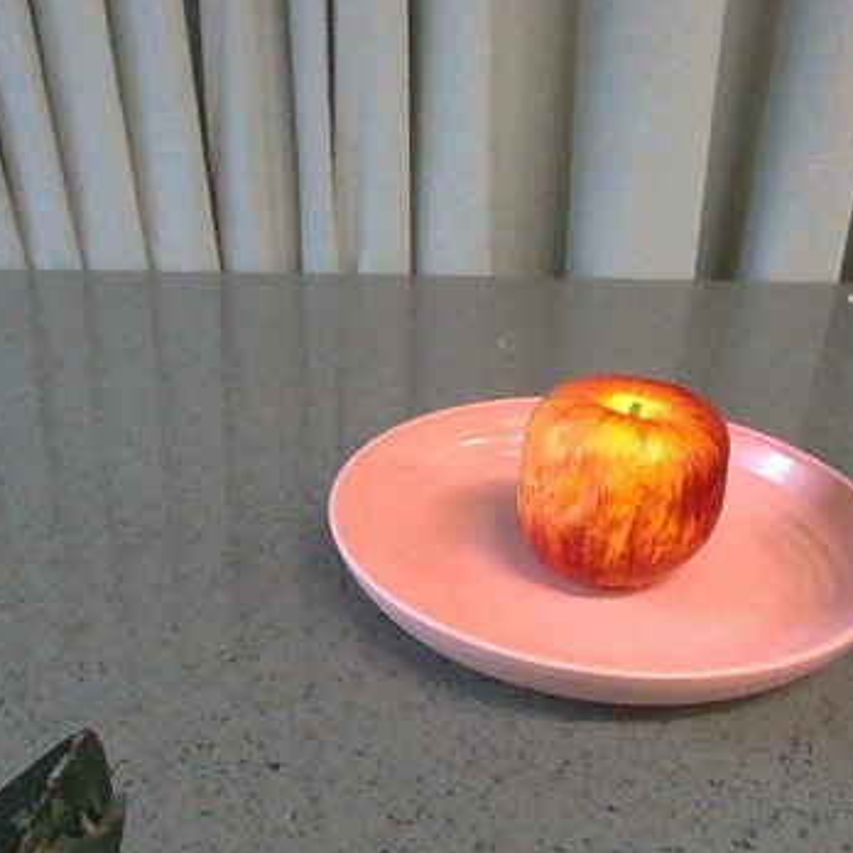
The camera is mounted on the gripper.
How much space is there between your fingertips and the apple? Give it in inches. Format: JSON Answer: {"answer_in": 8.2}
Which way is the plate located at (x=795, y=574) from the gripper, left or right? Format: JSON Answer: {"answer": "right"}
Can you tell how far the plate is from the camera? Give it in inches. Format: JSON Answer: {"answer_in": 13.5}
